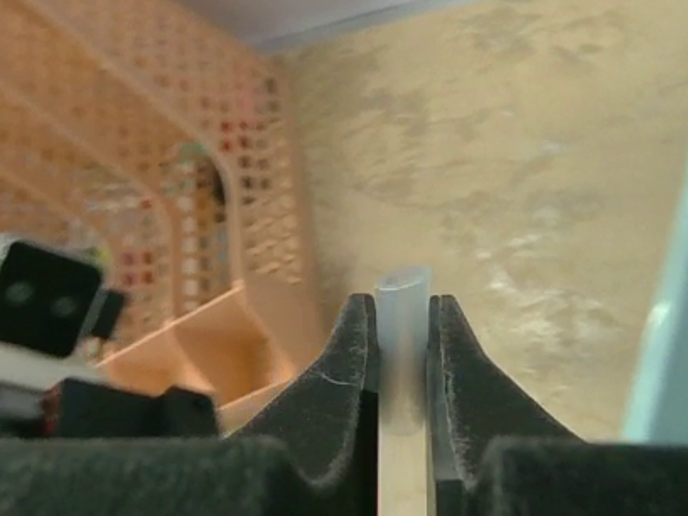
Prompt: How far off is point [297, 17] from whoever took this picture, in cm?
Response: 71.7cm

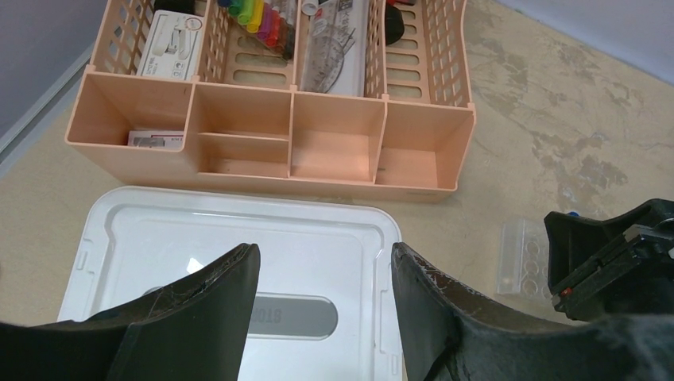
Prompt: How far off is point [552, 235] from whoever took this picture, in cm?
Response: 28.1cm

